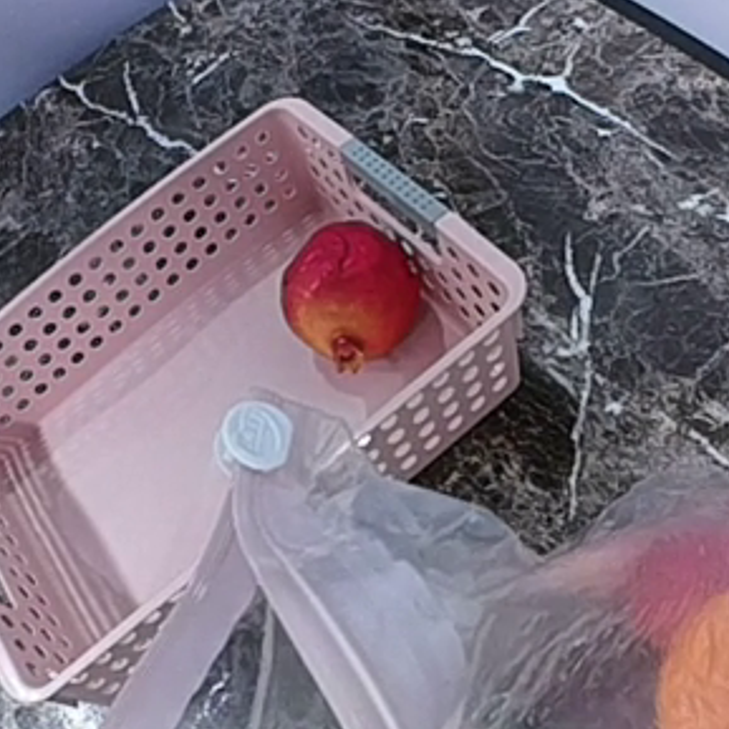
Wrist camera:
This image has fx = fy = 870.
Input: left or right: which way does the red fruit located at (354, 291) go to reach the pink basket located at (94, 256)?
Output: Left.
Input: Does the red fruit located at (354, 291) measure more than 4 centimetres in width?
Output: Yes.
